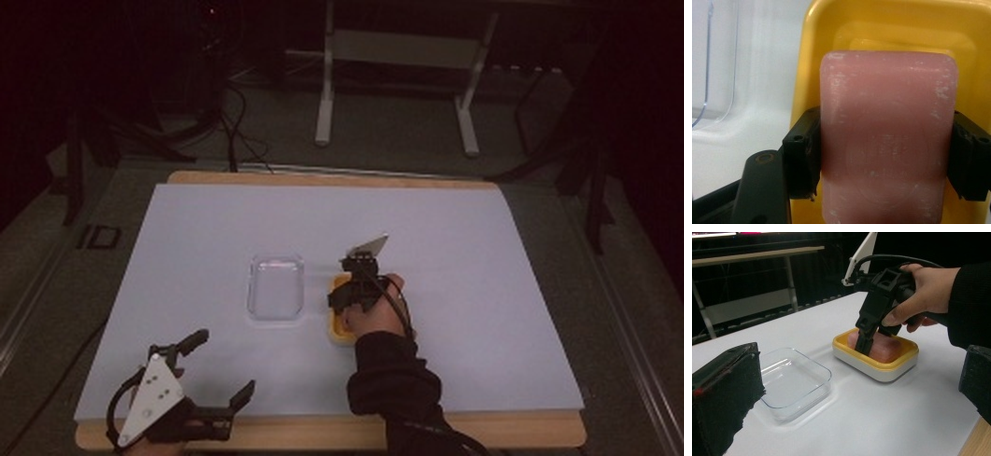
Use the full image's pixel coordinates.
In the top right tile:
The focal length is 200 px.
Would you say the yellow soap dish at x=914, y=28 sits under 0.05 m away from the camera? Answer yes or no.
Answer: No.
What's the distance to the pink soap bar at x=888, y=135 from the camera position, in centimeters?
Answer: Approximately 6.6 cm.
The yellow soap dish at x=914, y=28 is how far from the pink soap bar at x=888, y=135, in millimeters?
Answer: Approximately 64 mm.
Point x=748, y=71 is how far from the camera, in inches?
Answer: Approximately 5.4 in.
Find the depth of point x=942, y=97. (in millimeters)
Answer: Approximately 63 mm.
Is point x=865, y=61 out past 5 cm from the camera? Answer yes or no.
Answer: Yes.
